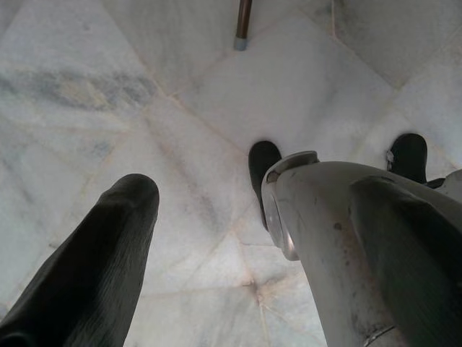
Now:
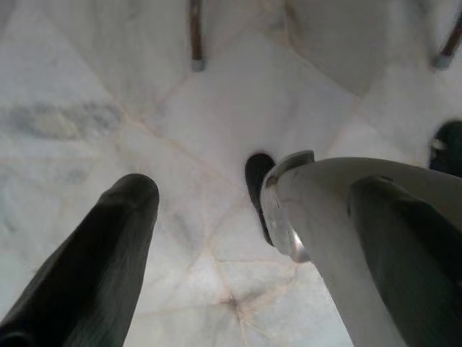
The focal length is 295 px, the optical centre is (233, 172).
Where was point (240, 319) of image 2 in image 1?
[259, 302]
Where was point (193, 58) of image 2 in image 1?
[237, 36]
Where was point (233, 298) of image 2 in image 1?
[254, 281]
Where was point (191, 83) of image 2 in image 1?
[230, 62]
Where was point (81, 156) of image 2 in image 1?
[108, 129]
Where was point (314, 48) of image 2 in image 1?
[358, 36]
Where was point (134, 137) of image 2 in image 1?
[166, 113]
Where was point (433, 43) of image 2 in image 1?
out of view
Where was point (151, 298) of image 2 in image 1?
[172, 278]
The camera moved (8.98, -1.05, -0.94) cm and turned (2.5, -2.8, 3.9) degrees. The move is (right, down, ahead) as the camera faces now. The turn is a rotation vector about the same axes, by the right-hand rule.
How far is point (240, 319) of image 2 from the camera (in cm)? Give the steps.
Match in image 1: (259, 302)
Lens distortion: small
Without the rotation = (259, 302) rotated by (-2.5, 2.8, -3.9) degrees = (284, 316)
Disparity in x = 284 − 240 = 44 px
Pixels from centre = 284 − 233 = 51 px
Depth = (focal length × move right − pixels from centre × move ahead) / disparity = (295 × 8.98 − 51 × (-0.94)) / 44 = (2649.1 − (-47.94)) / 44 = 2697.04 / 44 = 61.3 cm
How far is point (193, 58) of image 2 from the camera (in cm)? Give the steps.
Match in image 1: (237, 36)
Lens distortion: small
Without the rotation = (237, 36) rotated by (-2.5, 2.8, -3.9) degrees = (243, 51)
Disparity in x = 243 − 193 = 50 px
Pixels from centre = 243 − 233 = 10 px
Depth = (focal length × move right − pixels from centre × move ahead) / disparity = (295 × 8.98 − 10 × (-0.94)) / 50 = (2649.1 − (-9.4)) / 50 = 2658.5 / 50 = 53.2 cm
